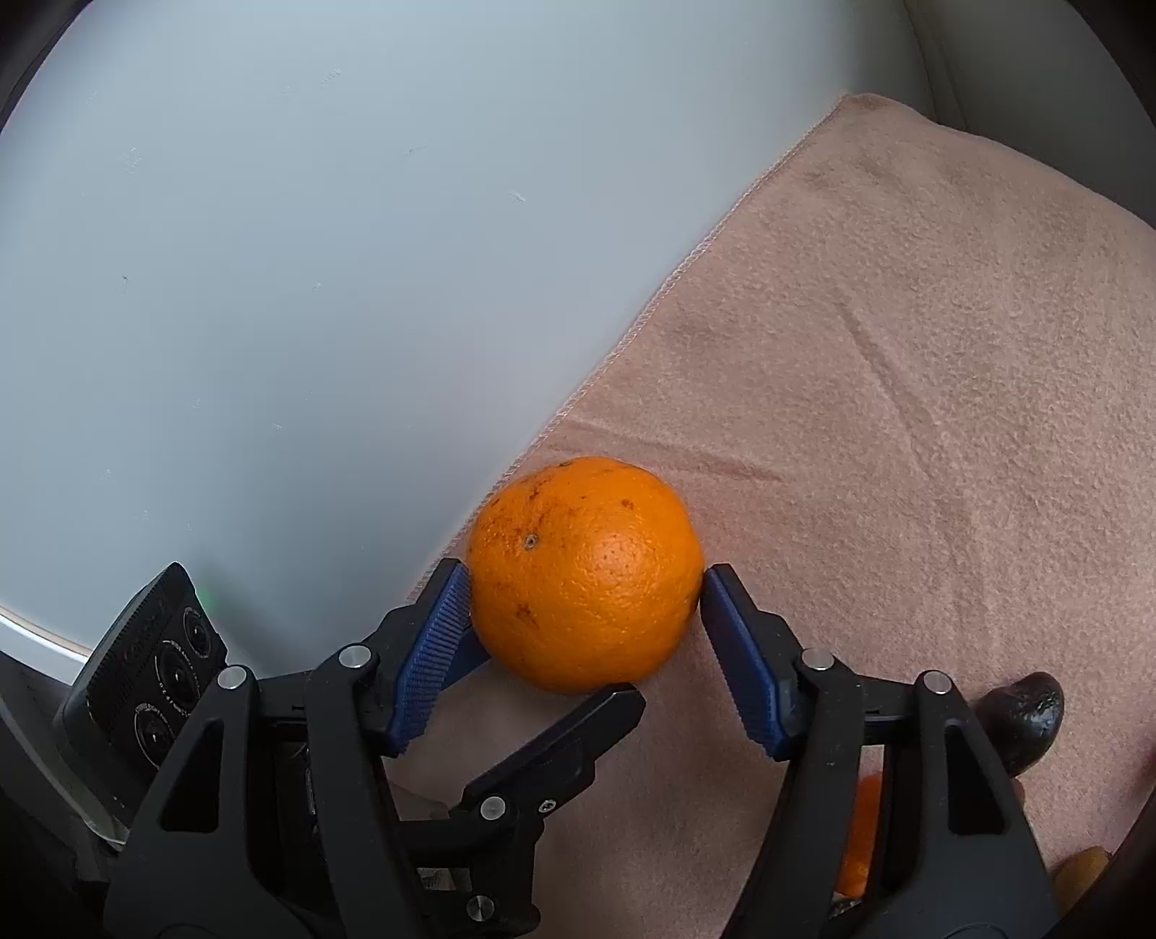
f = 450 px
Prompt: The orange at (584, 559) less wide than 3.3 cm?
Response: no

Prompt: How distant is the pink cloth at (893, 389) from the orange at (584, 559)?
Response: That's roughly 10.1 cm.

